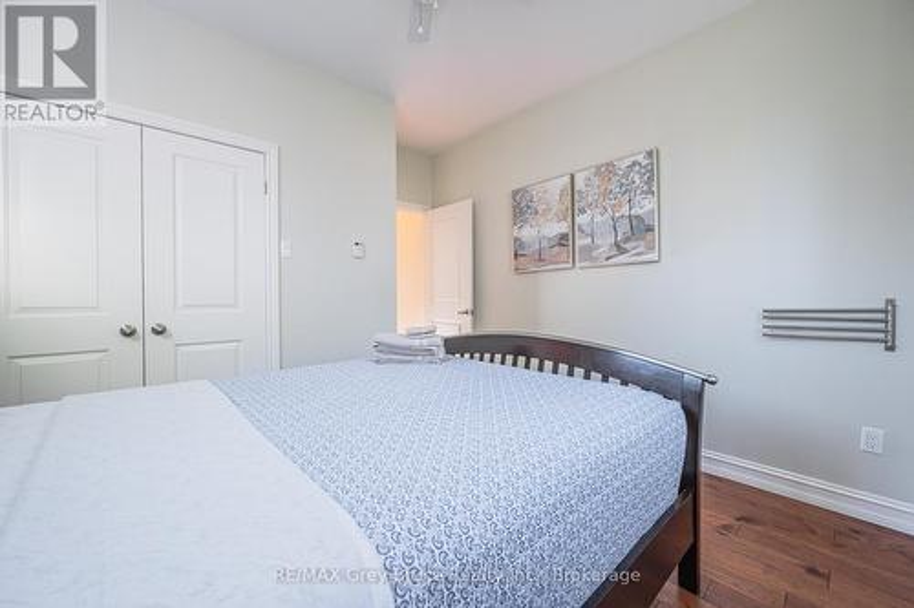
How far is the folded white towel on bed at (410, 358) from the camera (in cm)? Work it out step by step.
Edge pixels: (372, 357), (448, 358)
True span ≈ 35.2 cm
Span in the image = √((448 - 372)² + (358 - 357)²) = 76 px
Focal length ≈ 390 px
Distance from the camera = focal length · true span / span in the image = 390 · 35.2 / 76 = 180.6 cm
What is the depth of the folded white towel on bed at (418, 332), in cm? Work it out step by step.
Edge pixels: (403, 333), (437, 330)
True span ≈ 16.6 cm
Span in the image = √((437 - 403)² + (333 - 330)²) = 34 px
Distance from the camera = focal length · true span / span in the image = 390 · 16.6 / 34 = 190.4 cm
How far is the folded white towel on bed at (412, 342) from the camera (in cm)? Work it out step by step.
Edge pixels: (372, 342), (443, 346)
True span ≈ 32.9 cm
Span in the image = √((443 - 372)² + (346 - 342)²) = 71 px
Distance from the camera = focal length · true span / span in the image = 390 · 32.9 / 71 = 180.7 cm
